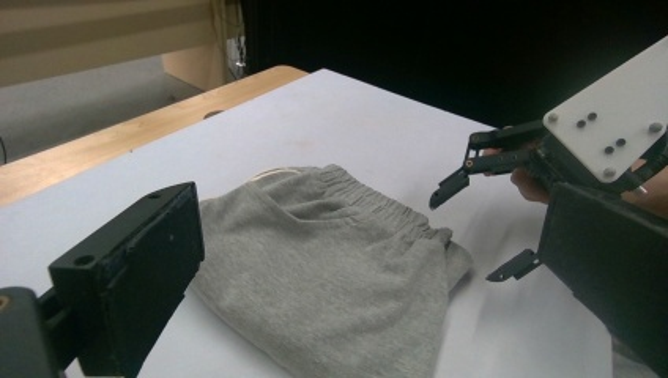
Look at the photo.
Nearer to camera: point x=296, y=71, or point x=369, y=120?
(a) point x=369, y=120
(b) point x=296, y=71

(a) point x=369, y=120

What's the z-distance of point x=273, y=282 from the camera?
(a) 0.384 m
(b) 0.106 m
(c) 0.251 m
(d) 0.163 m

(c) 0.251 m

Compute the depth of point x=19, y=90 in camera coordinates.
(a) 1.863 m
(b) 2.922 m
(c) 1.188 m

(a) 1.863 m

the depth at point x=120, y=271?
(a) 0.032 m
(b) 0.060 m

(b) 0.060 m

Depth of point x=545, y=355 from the viewer?
(a) 0.258 m
(b) 0.128 m
(c) 0.519 m
(d) 1.044 m

(a) 0.258 m

